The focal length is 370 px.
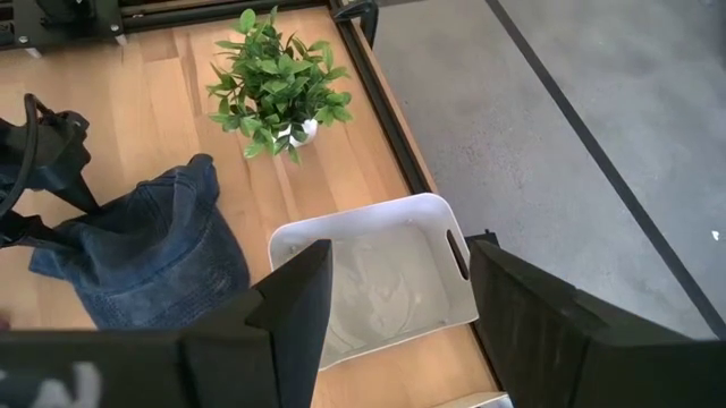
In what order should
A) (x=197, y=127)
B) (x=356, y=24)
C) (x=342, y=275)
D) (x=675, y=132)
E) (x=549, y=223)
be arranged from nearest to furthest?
1. (x=342, y=275)
2. (x=197, y=127)
3. (x=356, y=24)
4. (x=549, y=223)
5. (x=675, y=132)

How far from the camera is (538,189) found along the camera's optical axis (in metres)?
1.521

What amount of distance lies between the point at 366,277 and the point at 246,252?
0.465ft

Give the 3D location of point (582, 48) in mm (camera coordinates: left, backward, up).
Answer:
(-1150, -1913, 824)

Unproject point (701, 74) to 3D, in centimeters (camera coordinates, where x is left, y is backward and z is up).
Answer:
(-179.6, -193.8, 69.6)

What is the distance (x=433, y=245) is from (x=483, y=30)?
1.794 m

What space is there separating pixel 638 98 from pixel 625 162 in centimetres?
43.0

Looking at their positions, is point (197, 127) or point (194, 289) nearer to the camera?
point (194, 289)

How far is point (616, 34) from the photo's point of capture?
1989mm

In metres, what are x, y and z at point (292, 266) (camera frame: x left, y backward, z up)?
(0.017, -0.087, -0.014)

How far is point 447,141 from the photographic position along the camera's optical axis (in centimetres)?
156.9

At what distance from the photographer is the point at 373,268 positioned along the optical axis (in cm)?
43.3

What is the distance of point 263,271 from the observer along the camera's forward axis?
419 mm

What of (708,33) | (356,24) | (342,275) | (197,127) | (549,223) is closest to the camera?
(342,275)

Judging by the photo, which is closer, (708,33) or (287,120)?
(287,120)

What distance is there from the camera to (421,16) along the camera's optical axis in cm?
185.0

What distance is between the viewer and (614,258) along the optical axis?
56.35 inches

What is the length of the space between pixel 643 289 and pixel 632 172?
20.94 inches

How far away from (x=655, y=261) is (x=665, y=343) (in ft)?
5.928

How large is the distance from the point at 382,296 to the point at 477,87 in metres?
1.529

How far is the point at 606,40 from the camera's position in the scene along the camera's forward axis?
196.1 centimetres

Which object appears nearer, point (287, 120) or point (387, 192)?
point (287, 120)

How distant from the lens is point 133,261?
0.365 metres
